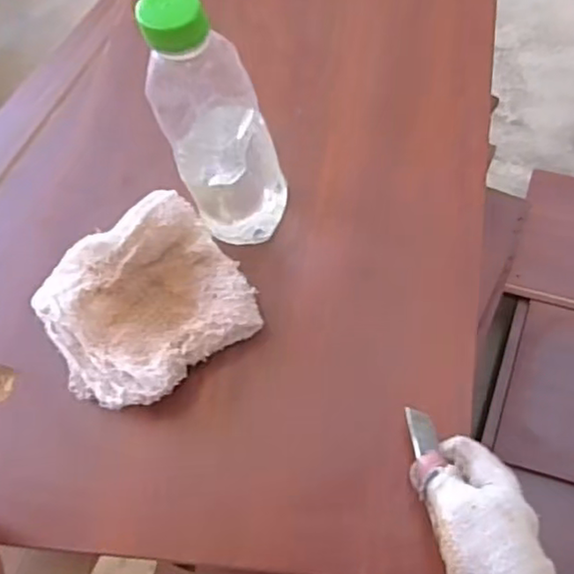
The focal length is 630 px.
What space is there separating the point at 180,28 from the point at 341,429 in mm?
297

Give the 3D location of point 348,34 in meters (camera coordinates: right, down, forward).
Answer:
(0.071, -0.269, 0.701)

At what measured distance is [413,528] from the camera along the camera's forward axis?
46.1 centimetres

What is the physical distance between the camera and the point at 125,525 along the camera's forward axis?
488mm

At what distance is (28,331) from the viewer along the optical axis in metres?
0.577

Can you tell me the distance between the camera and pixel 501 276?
1.173 metres

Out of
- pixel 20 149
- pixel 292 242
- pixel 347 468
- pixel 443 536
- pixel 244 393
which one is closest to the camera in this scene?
pixel 443 536

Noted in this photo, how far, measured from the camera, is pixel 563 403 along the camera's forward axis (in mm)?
1316

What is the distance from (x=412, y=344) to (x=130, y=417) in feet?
0.751

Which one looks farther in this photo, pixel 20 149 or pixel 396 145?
pixel 20 149

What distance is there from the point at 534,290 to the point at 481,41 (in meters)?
0.867

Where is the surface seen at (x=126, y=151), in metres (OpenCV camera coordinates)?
(-0.146, -0.128, 0.665)

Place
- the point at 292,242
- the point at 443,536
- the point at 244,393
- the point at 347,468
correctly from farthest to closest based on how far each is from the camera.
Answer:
the point at 292,242
the point at 244,393
the point at 347,468
the point at 443,536

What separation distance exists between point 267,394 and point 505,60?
1.740m

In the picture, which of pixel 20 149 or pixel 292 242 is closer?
pixel 292 242

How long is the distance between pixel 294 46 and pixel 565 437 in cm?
102.3

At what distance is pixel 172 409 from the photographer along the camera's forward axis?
0.528 meters

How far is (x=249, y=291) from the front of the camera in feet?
1.803

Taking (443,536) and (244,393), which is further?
(244,393)

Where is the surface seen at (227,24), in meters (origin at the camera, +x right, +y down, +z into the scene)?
(-0.056, -0.276, 0.719)

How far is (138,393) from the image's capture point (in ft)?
1.681

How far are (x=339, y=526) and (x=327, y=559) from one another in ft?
0.079

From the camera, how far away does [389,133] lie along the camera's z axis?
0.631 meters
